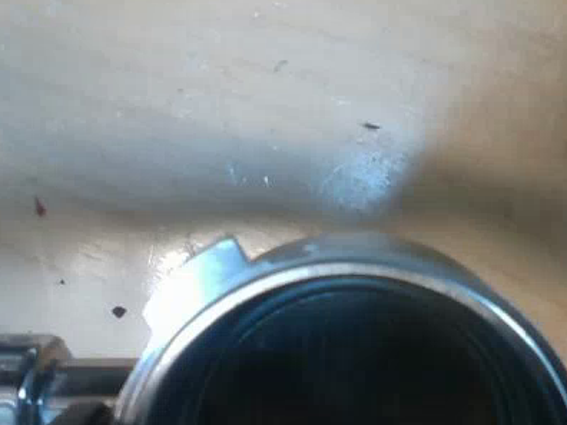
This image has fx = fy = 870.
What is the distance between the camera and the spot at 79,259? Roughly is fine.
0.27 meters.
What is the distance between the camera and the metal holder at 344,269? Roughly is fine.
0.11 meters.
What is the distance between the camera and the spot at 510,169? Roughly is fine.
0.23 meters.
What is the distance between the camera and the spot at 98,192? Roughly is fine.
0.26 meters.
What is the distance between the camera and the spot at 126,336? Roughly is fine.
0.27 meters.
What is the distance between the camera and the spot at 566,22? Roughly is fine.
0.22 meters.
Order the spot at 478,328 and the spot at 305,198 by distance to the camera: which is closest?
The spot at 478,328.
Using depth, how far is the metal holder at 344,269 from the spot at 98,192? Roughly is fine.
0.17 meters.
